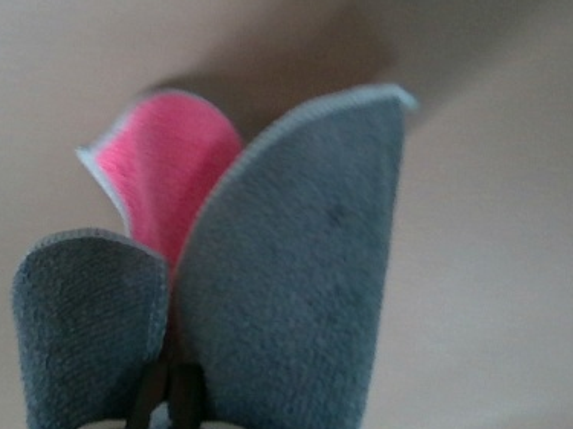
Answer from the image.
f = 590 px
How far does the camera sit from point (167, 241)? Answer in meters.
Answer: 0.244 m
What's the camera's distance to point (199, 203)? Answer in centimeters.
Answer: 24.9 cm
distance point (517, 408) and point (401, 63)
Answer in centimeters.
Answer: 28.3 cm
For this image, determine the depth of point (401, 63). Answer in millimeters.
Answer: 274 mm
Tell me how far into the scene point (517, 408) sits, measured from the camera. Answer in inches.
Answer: 17.3 in
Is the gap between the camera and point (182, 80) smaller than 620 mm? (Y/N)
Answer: Y
